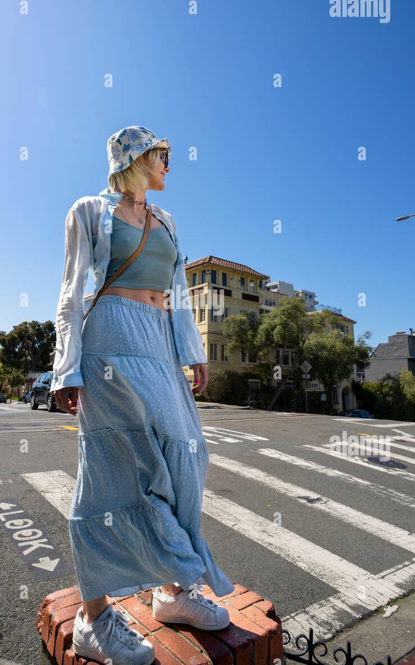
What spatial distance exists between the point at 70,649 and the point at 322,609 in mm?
1896

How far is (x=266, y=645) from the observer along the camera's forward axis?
1.92 meters

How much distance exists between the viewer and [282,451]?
8.48 m

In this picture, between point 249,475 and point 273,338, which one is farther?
point 273,338

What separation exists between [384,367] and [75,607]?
3263 inches

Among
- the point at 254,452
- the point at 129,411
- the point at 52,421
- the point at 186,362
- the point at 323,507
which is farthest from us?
the point at 52,421

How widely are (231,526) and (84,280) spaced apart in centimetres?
339

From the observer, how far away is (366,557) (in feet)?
13.0

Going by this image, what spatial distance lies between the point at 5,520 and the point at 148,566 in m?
2.96

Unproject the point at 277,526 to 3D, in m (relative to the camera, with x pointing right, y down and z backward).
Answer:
(0.73, 2.04, -4.52)

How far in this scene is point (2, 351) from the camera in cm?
6030

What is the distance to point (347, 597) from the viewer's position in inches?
126

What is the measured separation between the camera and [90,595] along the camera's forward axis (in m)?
1.76

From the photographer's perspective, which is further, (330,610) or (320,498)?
(320,498)

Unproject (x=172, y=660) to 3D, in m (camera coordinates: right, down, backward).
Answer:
(-0.15, 1.34, -1.76)

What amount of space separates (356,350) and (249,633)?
4326 centimetres

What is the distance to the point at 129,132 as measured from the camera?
2.18 meters

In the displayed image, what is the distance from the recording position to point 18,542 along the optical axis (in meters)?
3.60

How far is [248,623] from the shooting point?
6.57 ft

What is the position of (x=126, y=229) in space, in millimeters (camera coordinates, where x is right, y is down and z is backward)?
(-407, -519, -2119)

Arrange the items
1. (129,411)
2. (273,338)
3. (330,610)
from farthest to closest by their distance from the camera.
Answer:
(273,338) > (330,610) > (129,411)

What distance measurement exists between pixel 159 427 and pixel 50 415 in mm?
15820

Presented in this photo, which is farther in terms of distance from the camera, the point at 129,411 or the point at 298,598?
the point at 298,598
